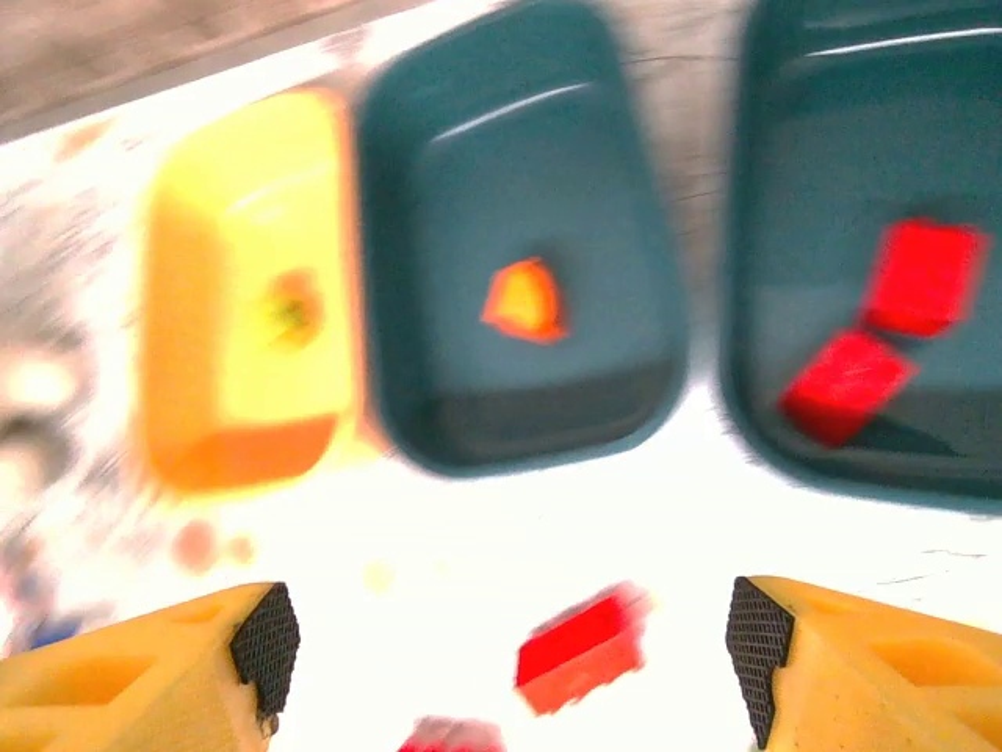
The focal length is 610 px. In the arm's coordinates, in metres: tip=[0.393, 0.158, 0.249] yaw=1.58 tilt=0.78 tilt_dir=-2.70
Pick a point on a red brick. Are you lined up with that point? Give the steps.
Red brick: at (583, 646)
Spot straight below the gripper: (688, 554)
Offset right in the picture ~ -0.047 m
Offset up in the picture ~ -0.041 m
Picture right, in the arm's axes = (cos(yaw), sin(yaw)) = (cos(1.58), sin(1.58)) = (-0.009, 1.000)
Picture up, in the arm's axes = (-sin(yaw), cos(yaw)) = (-1.000, -0.009)
Move = offset right * picture right + offset up * picture up = -0.047 * (-0.009, 1.000) + (-0.041) * (-1.000, -0.009) = (0.041, -0.047) m
New position = tip + move = (0.393, 0.158) + (0.041, -0.047) = (0.434, 0.111) m
Distance to move = sqrt(0.041**2 + (-0.047)**2) = 0.062 m
Lined up (within 0.02 m)? 0.062 >= 0.02, so no
